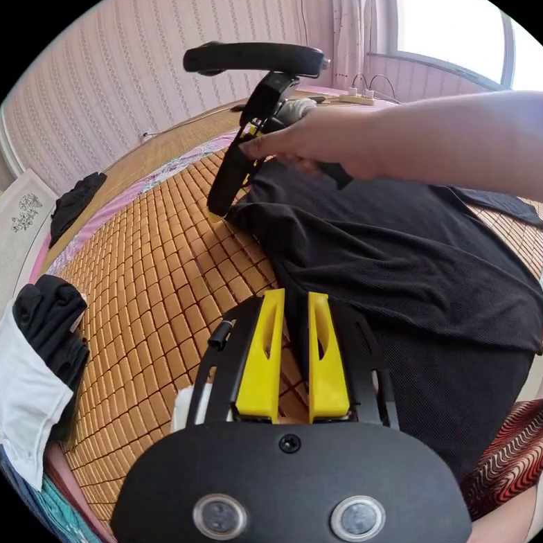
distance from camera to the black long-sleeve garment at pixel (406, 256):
9.0in
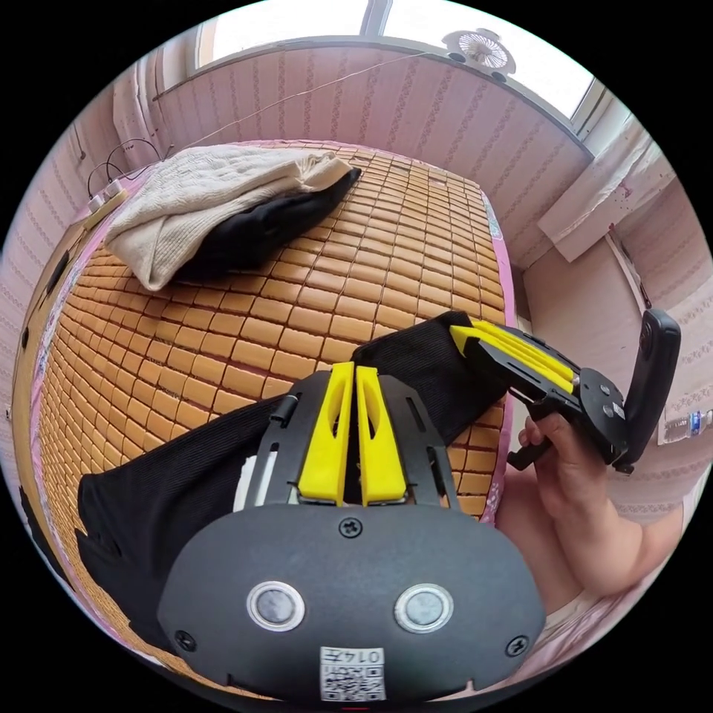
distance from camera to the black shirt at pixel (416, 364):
7.7in
